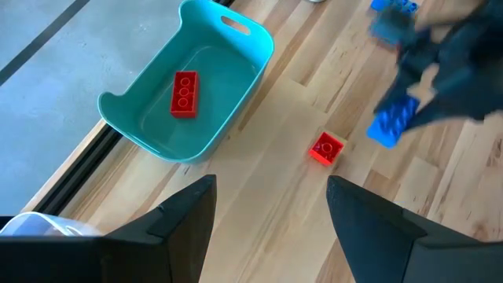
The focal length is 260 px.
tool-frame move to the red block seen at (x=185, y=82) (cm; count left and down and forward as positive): 10.8, -1.3, 27.5
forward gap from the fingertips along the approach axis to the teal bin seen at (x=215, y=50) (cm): 32.1
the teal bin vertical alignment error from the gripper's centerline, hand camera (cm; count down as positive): -5.7
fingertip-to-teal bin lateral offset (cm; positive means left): 6.9
